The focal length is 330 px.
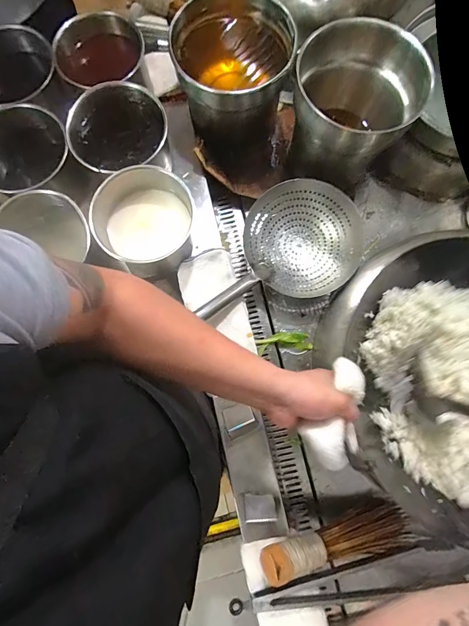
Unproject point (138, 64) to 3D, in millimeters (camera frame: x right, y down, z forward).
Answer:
(-179, -462, 606)

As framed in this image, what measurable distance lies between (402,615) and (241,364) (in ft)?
0.758

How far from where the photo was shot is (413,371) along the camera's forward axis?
464 mm

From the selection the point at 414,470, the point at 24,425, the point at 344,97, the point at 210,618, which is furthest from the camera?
the point at 210,618

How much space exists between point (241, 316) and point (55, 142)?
1.700 feet

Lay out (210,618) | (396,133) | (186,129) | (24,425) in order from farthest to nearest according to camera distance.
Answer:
(210,618)
(186,129)
(396,133)
(24,425)

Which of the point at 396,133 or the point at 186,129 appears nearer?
the point at 396,133

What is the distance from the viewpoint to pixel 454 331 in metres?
0.532

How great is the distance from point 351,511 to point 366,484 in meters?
0.073

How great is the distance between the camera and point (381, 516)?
60.4 centimetres

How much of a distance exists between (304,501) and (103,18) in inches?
40.91

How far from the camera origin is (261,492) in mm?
584

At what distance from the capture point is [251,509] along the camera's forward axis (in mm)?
553

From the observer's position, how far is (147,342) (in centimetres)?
33.1

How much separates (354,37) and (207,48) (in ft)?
0.965

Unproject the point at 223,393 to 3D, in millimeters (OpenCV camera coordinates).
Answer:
(-12, 92, 372)

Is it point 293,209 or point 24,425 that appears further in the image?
point 293,209

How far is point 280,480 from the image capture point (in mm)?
669

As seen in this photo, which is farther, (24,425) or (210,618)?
(210,618)

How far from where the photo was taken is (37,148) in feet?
2.167

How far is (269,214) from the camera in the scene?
2.281 feet

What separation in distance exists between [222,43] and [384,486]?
845mm

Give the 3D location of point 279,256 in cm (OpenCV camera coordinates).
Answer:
(9.9, -12.4, 71.7)
